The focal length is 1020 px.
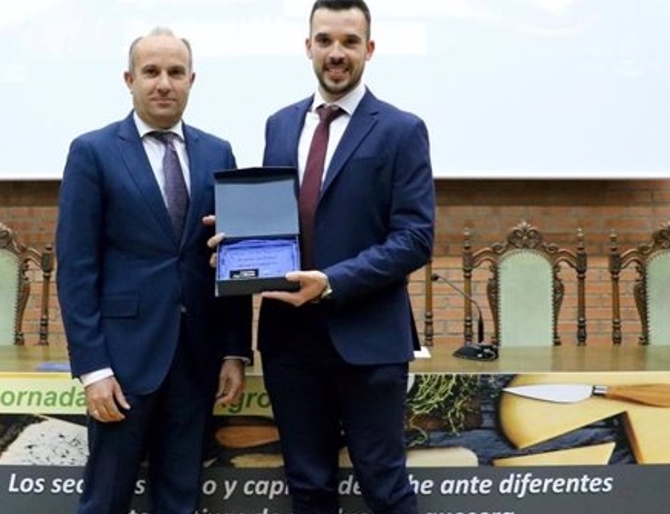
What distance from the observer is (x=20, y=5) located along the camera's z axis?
17.0 ft

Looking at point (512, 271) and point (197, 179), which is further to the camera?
point (512, 271)

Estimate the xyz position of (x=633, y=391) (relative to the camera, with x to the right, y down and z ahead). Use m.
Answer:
(0.79, 0.36, 2.76)

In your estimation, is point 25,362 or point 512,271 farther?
point 512,271

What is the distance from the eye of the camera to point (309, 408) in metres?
2.43

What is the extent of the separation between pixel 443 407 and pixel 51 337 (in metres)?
3.26

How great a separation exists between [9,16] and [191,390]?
11.3 ft

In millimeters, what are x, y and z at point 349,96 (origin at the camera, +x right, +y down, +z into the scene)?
(34, -382, 2453)

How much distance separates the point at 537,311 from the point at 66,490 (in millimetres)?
2857

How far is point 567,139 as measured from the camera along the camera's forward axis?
5379mm

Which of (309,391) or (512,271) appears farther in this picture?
(512,271)

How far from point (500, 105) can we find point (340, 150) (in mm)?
3110

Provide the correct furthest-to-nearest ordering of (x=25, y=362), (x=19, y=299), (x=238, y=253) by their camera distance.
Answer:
1. (x=19, y=299)
2. (x=25, y=362)
3. (x=238, y=253)

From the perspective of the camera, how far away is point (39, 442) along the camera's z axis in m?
2.66

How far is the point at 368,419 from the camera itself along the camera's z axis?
2.41m

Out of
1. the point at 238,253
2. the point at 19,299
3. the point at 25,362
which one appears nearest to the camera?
the point at 238,253

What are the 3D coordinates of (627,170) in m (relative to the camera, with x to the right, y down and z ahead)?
(1.51, -0.45, 5.39)

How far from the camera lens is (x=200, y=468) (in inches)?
98.2

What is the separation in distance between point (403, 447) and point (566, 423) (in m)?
0.52

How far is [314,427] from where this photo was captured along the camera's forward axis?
2.45 metres

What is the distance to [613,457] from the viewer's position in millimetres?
2750

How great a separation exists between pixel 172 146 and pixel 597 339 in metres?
3.67

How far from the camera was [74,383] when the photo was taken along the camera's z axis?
8.72 ft
